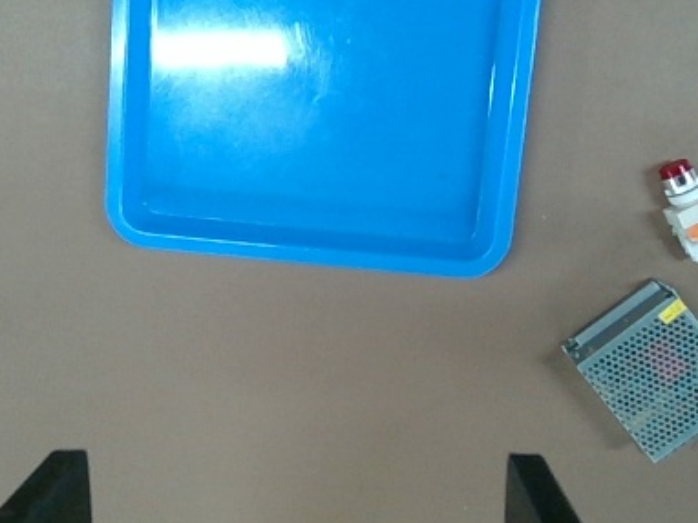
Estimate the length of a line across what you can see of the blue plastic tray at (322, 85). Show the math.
Actual span ≈ 33.5 cm
Opposite edges: (110, 79), (527, 111)
Span in pixels = √((527 − 110)² + (111 − 79)²) = 418 px
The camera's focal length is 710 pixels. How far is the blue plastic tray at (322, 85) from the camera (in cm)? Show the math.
Distance = focal length × actual span ÷ span in pixels = 710 × 33.5 ÷ 418 = 56.9 cm
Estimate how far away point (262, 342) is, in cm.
62.3
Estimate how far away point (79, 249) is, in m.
0.62
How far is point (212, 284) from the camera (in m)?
0.62
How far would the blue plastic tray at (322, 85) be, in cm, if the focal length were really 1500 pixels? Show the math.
Distance = focal length × actual span ÷ span in pixels = 1500 × 33.5 ÷ 418 = 120.2 cm
